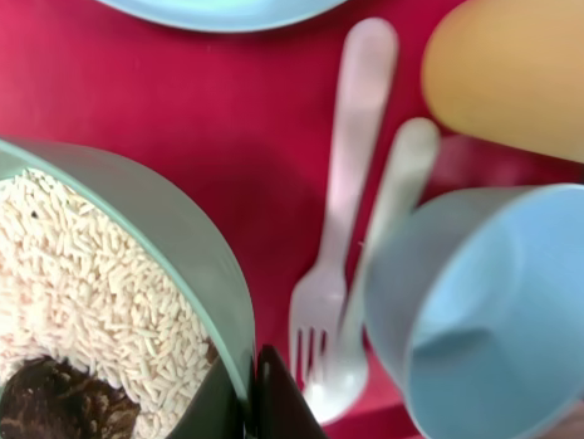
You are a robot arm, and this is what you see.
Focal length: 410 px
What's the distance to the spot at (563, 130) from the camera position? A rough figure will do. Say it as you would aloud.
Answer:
twelve centimetres
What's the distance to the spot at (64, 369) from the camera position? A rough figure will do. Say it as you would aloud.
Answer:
eleven centimetres
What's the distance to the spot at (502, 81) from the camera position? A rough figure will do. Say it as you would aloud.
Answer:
thirteen centimetres
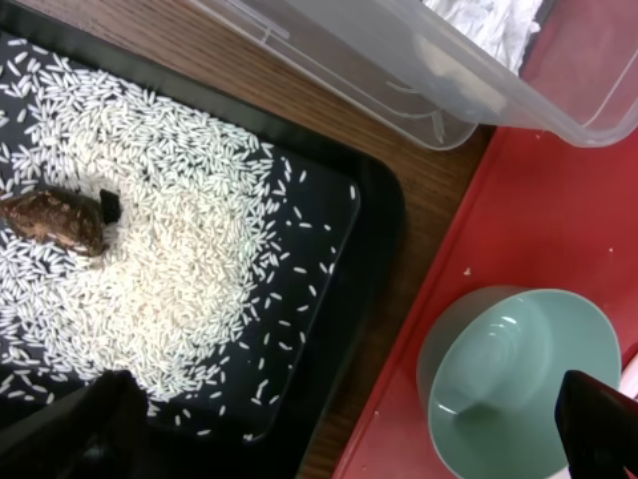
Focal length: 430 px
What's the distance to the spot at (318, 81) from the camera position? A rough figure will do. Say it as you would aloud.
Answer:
twenty-one centimetres
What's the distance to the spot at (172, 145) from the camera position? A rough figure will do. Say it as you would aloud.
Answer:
twenty-one centimetres
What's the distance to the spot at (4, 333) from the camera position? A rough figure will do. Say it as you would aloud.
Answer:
twenty-two centimetres
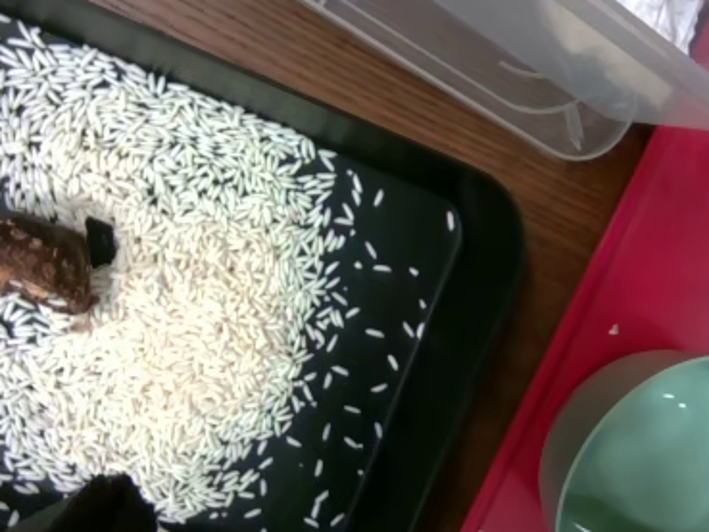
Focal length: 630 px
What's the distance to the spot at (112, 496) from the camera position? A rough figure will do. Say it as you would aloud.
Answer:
nine centimetres
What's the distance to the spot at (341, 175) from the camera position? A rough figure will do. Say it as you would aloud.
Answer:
twenty-three centimetres
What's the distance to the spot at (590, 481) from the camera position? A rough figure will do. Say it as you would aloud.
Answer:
twenty-five centimetres
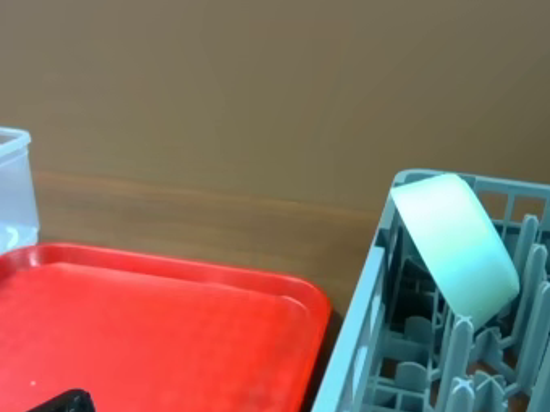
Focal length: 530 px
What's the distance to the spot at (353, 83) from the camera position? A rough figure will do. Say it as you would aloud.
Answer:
fifty-seven centimetres
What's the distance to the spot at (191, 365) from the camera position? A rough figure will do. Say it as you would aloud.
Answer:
thirty-seven centimetres
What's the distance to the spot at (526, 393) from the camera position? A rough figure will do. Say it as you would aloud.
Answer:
thirty-three centimetres
